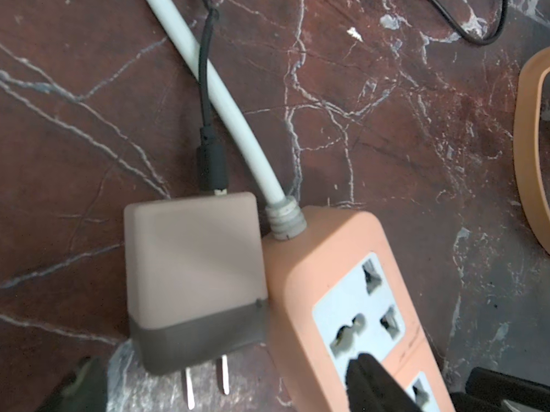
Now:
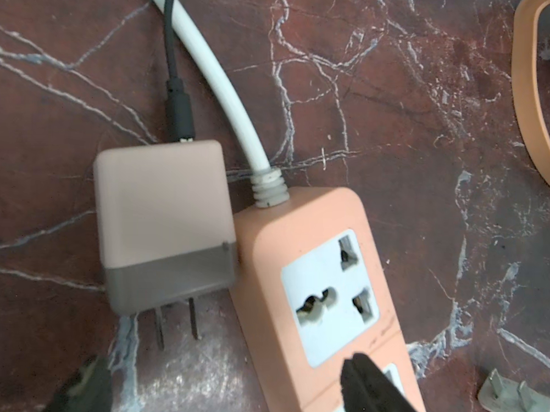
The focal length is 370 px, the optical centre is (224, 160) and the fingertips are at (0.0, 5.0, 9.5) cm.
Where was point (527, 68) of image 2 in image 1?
[530, 130]
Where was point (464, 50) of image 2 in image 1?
[471, 106]
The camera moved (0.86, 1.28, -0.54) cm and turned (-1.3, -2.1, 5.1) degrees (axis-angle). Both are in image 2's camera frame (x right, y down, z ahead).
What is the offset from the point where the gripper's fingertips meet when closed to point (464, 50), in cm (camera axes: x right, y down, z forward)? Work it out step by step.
In image 1: (471, 106)
Lens distortion: small, but non-square pixels can throw off triangulation
Depth by eye ≈ 21.3 cm
Right of the camera ≈ 13.9 cm
Down from the camera ≈ -6.0 cm
Offset = (right, down, depth) − fingertips = (13.9, -6.0, 21.3) − (0.0, 5.0, 9.5) = (13.9, -11.0, 11.8) cm
Between the fingers? no
